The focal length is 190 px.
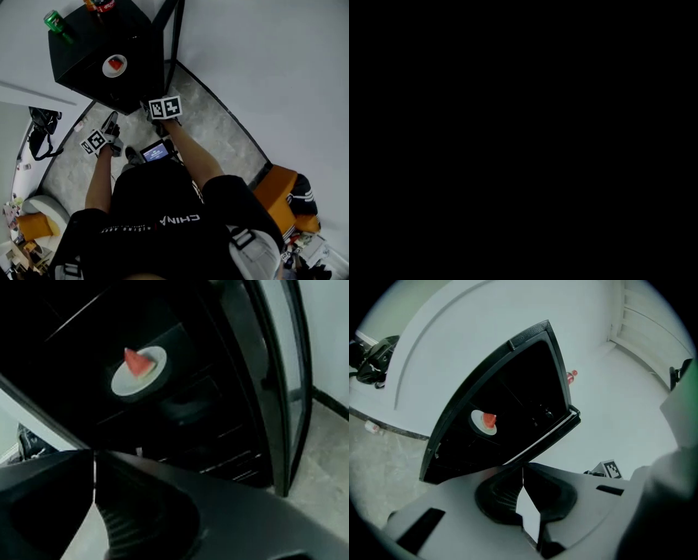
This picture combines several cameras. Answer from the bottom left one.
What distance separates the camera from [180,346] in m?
0.551

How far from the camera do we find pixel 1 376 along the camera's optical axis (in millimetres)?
206

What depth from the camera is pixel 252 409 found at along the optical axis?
37.1 centimetres

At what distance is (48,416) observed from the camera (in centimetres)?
28.8

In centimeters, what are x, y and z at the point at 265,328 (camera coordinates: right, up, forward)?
(10.3, 8.7, 18.9)

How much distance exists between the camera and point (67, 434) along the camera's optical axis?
32.8 cm

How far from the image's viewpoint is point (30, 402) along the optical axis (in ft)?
0.836

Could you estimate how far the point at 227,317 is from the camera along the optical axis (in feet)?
0.652

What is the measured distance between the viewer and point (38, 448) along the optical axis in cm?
73.8

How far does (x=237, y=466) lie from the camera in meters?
0.798

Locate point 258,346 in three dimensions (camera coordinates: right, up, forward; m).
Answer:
(0.102, 0.078, 0.215)

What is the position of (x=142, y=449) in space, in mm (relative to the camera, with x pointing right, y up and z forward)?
(-90, -88, 565)
